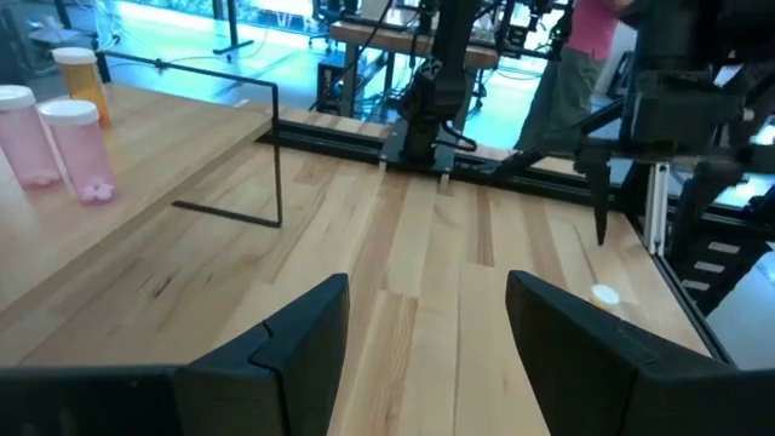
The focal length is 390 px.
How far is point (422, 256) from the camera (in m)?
0.493
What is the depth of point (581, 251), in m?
0.549
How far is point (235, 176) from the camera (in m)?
0.591
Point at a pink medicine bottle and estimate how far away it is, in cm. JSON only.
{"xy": [70, 115], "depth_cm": 22.3}
